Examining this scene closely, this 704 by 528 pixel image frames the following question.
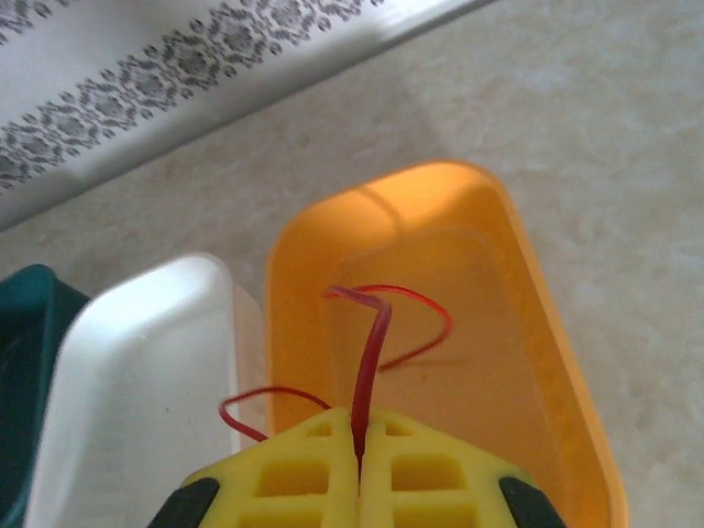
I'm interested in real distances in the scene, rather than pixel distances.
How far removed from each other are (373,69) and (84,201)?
1.340 ft

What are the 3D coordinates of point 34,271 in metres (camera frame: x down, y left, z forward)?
(0.002, 0.308, 0.415)

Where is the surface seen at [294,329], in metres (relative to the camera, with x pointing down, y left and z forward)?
(0.042, 0.040, 0.297)

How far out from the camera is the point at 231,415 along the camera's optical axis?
259 mm

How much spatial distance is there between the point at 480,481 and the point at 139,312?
389 mm

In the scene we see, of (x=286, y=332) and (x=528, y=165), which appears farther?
(x=528, y=165)

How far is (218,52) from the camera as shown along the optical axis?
0.467 m

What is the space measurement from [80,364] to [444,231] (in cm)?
30.3

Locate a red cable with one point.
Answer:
[373, 352]

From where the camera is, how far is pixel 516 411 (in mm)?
254

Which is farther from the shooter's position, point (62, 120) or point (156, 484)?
point (62, 120)

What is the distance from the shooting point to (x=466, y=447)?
0.073 meters

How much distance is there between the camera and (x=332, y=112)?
0.448 metres

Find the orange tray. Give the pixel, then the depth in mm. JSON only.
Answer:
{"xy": [556, 331], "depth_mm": 204}

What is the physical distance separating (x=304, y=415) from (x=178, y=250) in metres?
0.252

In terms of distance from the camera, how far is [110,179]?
1.944 feet

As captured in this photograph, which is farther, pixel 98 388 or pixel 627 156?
pixel 98 388

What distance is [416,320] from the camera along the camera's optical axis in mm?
305

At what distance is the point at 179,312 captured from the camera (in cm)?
39.6
